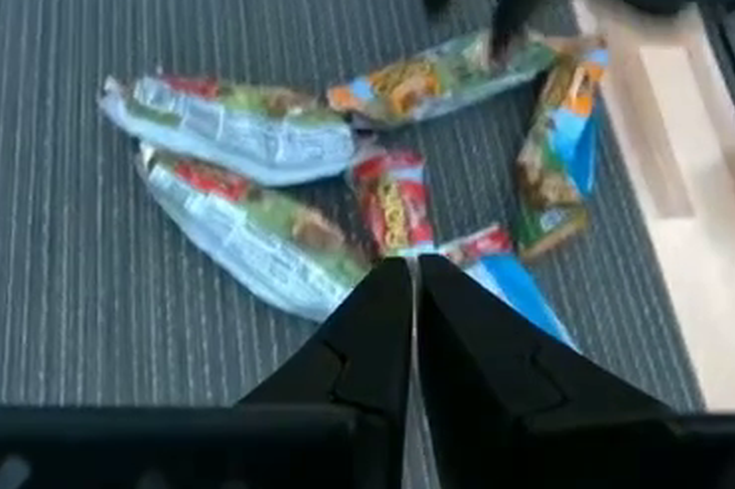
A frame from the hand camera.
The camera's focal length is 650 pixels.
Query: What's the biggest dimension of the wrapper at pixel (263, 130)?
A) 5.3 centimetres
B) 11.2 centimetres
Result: B
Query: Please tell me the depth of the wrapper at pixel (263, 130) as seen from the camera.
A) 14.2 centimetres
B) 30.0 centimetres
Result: B
